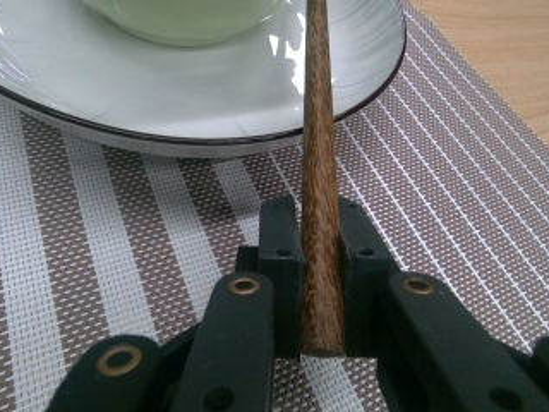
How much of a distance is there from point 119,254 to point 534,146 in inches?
7.61

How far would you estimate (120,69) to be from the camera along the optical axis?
0.452 ft

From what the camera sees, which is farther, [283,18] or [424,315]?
[283,18]

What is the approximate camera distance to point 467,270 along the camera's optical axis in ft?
0.44

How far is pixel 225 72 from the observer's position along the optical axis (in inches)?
5.92

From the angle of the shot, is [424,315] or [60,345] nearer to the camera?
[424,315]

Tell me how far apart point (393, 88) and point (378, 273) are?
0.13 m

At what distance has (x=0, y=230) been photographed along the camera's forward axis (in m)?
0.10

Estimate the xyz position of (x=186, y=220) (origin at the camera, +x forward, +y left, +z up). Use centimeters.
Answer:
(12.0, 2.9, -0.5)

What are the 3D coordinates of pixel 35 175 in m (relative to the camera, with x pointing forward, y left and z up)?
(0.116, 0.076, 0.009)

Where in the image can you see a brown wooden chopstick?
(321, 198)

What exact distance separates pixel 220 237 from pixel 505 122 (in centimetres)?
15.9

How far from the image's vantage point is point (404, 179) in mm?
152

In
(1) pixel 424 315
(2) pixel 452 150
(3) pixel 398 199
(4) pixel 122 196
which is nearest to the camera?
(1) pixel 424 315

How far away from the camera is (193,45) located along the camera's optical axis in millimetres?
149

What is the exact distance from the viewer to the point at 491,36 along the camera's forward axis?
0.23 meters

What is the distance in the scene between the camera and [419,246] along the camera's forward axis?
0.445 feet

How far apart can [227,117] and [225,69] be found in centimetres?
2.7
